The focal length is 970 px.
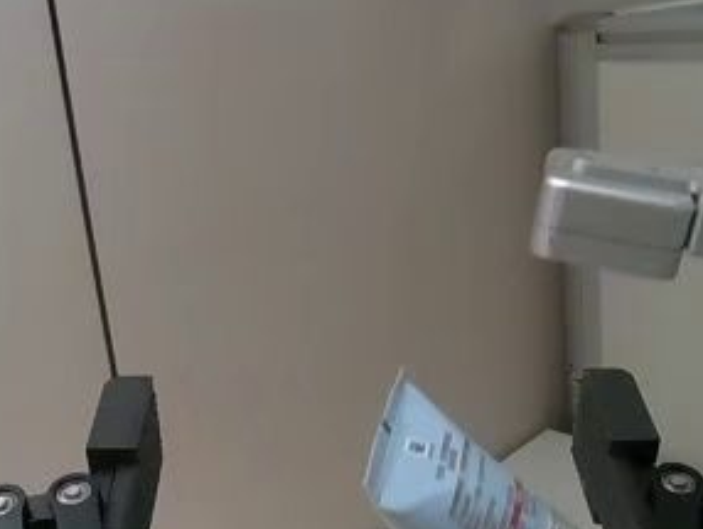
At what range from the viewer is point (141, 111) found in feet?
1.689

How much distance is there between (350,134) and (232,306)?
0.463ft

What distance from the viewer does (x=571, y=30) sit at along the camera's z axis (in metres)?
0.786

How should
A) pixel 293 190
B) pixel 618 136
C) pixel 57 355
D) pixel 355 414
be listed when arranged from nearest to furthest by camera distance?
pixel 57 355 → pixel 293 190 → pixel 355 414 → pixel 618 136

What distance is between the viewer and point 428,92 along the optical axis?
27.15 inches

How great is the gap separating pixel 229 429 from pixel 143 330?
0.101m

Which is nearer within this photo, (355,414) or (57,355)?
(57,355)

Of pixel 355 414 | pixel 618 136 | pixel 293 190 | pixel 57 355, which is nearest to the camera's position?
pixel 57 355

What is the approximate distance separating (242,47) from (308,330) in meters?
0.190

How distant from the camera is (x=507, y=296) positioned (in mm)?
807

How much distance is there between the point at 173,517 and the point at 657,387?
0.450 meters

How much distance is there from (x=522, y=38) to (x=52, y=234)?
0.428 meters

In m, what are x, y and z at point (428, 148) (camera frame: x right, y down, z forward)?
(0.055, -0.083, 0.700)

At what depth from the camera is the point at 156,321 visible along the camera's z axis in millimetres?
543

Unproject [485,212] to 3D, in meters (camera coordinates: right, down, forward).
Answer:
(0.104, -0.040, 0.762)

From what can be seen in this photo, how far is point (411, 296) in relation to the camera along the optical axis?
0.716 m

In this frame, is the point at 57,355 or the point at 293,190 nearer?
the point at 57,355

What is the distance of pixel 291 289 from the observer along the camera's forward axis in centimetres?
62.0

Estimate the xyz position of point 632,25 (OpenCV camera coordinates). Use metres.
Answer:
(0.216, -0.183, 0.750)

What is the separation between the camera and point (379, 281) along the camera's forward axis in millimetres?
685

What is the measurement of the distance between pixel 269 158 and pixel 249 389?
0.477ft

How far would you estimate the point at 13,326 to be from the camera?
0.473 metres
